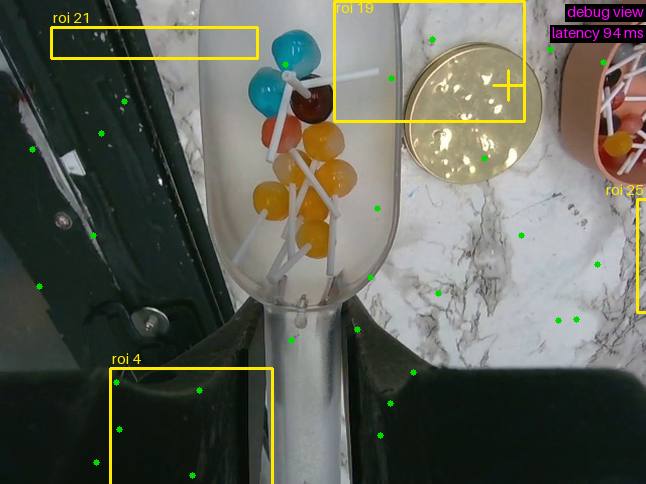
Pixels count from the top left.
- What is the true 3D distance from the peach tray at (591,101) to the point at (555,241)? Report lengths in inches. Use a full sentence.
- The distance separating the peach tray at (591,101) and the point at (555,241) is roughly 4.7 in.
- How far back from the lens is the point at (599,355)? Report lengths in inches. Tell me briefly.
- The point at (599,355) is at a depth of 14.2 in.
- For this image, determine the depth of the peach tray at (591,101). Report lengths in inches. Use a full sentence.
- The distance between the lens and the peach tray at (591,101) is 8.4 in.
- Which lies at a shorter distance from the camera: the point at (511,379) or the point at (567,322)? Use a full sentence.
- Measured from the camera, the closer of the point at (511,379) and the point at (567,322) is the point at (511,379).
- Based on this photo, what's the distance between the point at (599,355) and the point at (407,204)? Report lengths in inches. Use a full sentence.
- A string stretched from the point at (599,355) to the point at (407,204) would measure 9.8 in.
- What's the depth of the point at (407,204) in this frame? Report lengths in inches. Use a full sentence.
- The camera is separated from the point at (407,204) by 11.0 in.
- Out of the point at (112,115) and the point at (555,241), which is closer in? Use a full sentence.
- Between the point at (112,115) and the point at (555,241), the lens is nearest to the point at (112,115).
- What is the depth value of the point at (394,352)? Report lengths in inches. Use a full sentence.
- Relative to the camera, the point at (394,352) sits at a depth of 3.3 in.
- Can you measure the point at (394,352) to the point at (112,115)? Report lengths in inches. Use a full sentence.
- The distance separating the point at (394,352) and the point at (112,115) is roughly 9.4 in.
